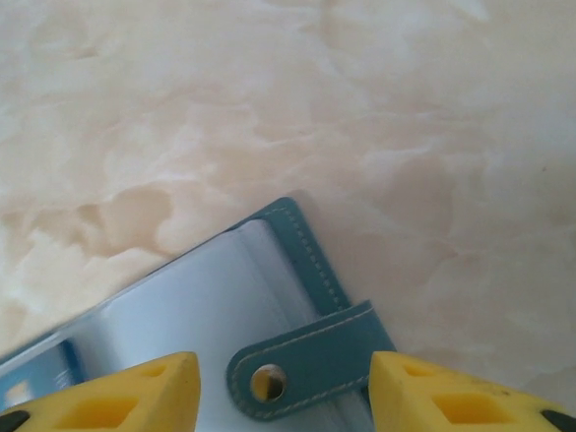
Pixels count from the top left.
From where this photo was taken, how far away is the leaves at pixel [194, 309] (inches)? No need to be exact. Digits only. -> 5
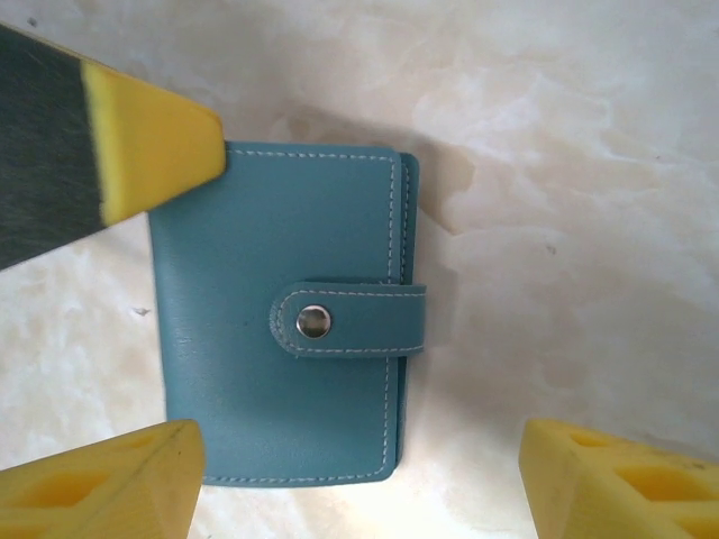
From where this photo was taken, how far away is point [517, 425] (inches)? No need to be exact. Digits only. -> 5
